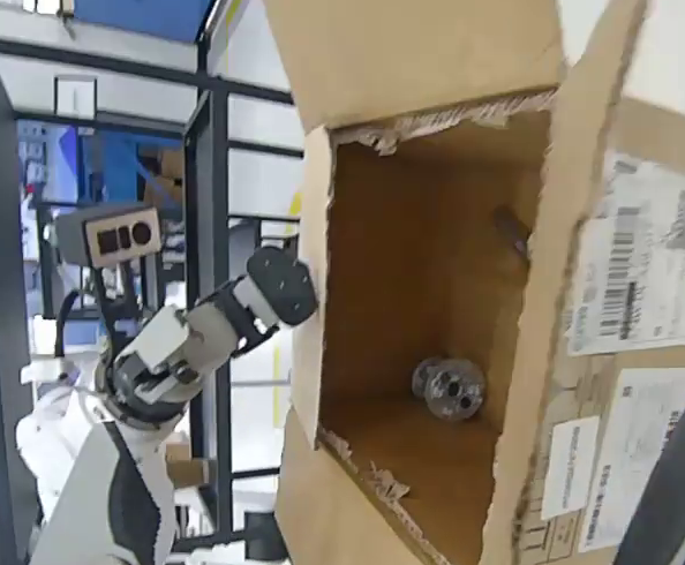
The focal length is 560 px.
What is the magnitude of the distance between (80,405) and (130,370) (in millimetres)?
72

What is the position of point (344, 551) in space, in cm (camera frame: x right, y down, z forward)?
(-0.2, 19.4, 38.6)

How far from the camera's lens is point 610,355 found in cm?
23.7

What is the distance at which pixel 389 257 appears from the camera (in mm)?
525

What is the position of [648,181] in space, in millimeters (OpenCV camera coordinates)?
(127, -43, 225)

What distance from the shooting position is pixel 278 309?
0.42 m

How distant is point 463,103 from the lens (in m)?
0.28

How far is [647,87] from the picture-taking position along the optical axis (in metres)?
0.35

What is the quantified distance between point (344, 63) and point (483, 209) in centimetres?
18.5

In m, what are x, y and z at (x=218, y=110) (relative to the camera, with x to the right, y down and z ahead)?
(-0.196, -0.269, 0.957)

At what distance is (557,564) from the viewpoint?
10.08 inches

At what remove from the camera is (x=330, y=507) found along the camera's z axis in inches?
16.46

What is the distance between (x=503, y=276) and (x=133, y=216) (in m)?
0.29

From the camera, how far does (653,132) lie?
0.22m

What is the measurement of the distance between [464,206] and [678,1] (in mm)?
234

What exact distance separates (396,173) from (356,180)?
0.04 meters

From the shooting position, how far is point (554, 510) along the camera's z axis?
24.4cm
